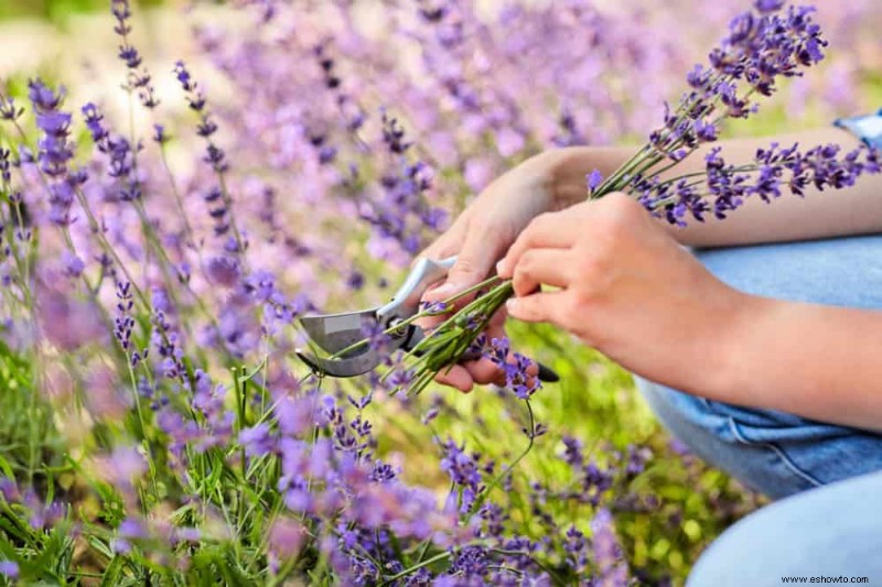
The pruning shears have a depth from the camera of 97 centimeters.
The image puts pixel (624, 242) at a depth of 86 centimeters.
Of pixel (637, 297) and pixel (850, 226), the one in front from the camera's view is pixel (637, 297).
In this image, the depth of pixel (871, 417) is roughly 93 centimeters.
